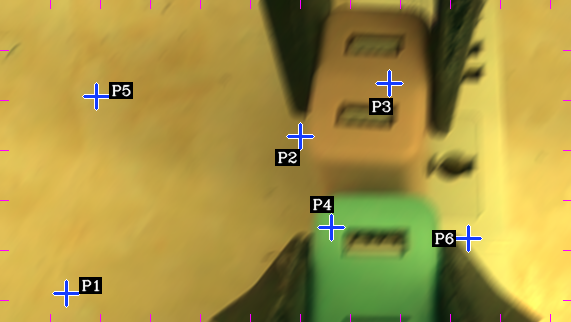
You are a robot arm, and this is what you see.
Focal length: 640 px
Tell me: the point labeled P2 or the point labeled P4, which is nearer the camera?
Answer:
the point labeled P4
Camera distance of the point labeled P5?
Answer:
24.5 centimeters
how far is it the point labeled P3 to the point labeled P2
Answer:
9.1 centimeters
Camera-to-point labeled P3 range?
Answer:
13.6 centimeters
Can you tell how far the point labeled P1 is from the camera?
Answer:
21.2 centimeters
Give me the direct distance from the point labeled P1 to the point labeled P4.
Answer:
11.9 centimeters
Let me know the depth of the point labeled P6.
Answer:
19.4 centimeters
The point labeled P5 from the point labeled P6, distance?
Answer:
14.4 centimeters
